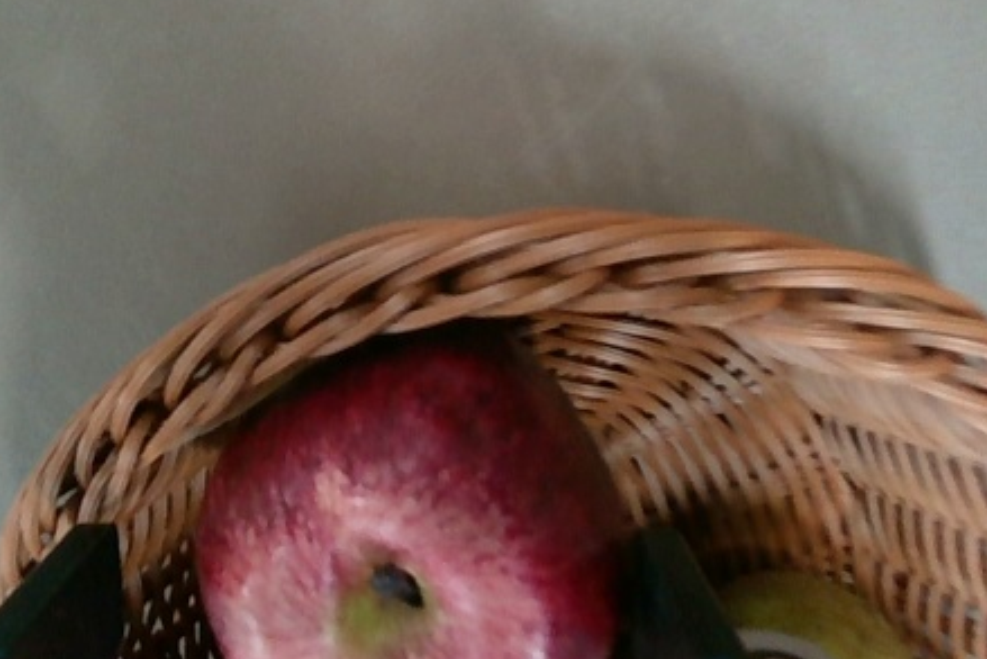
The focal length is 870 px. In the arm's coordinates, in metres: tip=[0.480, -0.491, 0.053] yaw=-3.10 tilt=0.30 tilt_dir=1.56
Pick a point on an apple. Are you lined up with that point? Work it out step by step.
Apple: pixel (408, 588)
Spot straight below the gripper: (377, 577)
Offset right in the picture: about 0.007 m
Offset up in the picture: about 0.019 m
Picture right, in the arm's axes = (cos(yaw), sin(yaw)) = (cos(-3.10), sin(-3.10)) = (-0.999, -0.042)
Picture up, in the arm's axes = (-sin(yaw), cos(yaw)) = (0.042, -0.999)
Move = offset right * picture right + offset up * picture up = 0.007 * (-0.999, -0.042) + 0.019 * (0.042, -0.999) = (-0.006, -0.019) m
Target = tip + move = (0.480, -0.491) + (-0.006, -0.019) = (0.474, -0.510) m
Distance to move = sqrt((-0.006)^2 + (-0.019)^2) = 0.01992 m
Lined up (within 0.02 m)? 0.01992 < 0.02, so yes
